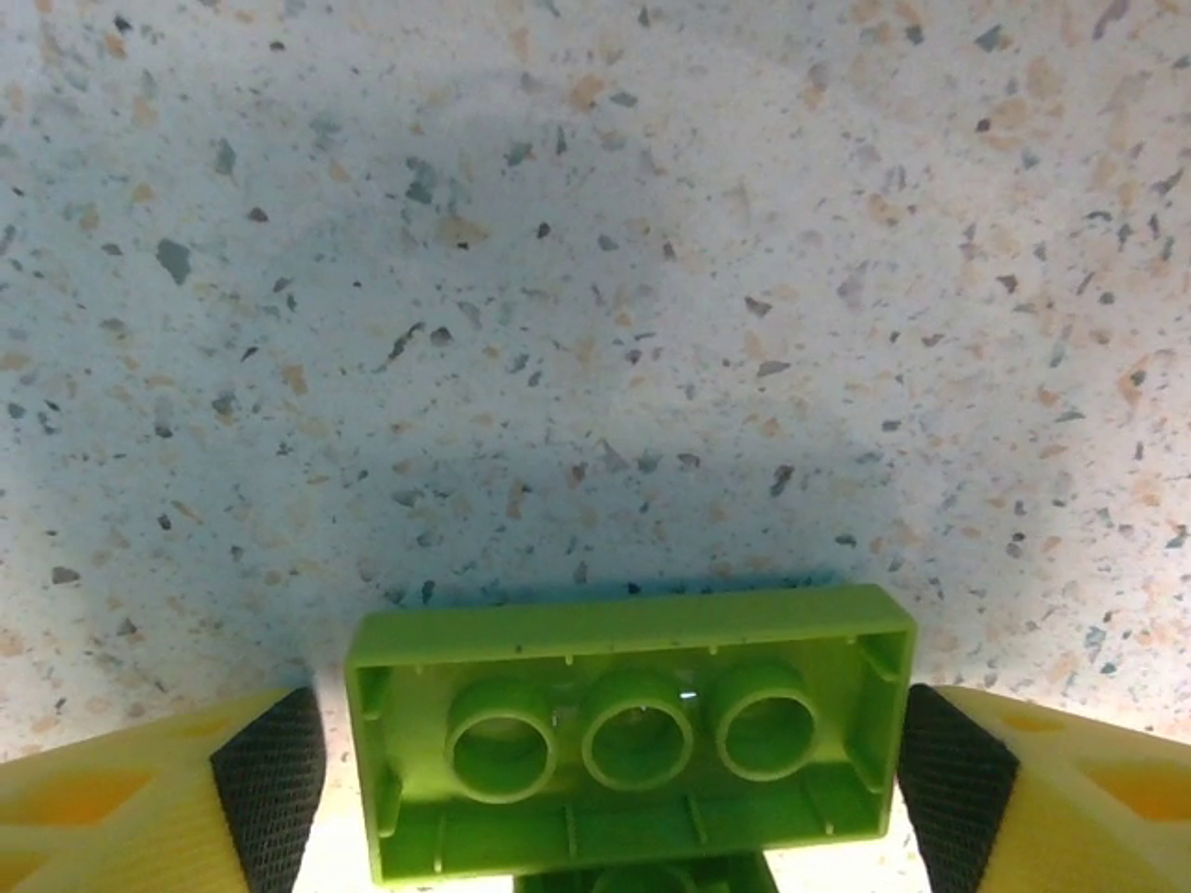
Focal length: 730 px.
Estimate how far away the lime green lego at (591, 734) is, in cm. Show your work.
True span ≈ 6.6 cm
Opposite edges: (359, 750), (903, 714)
Apparent span = sqrt((903 - 359)^2 + (750 - 714)^2) = 545 px
Depth = focal length * true span / apparent span = 730 * 6.6 / 545 = 8.8 cm
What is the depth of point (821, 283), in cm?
8.4
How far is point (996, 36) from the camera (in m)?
0.08
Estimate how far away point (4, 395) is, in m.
0.08
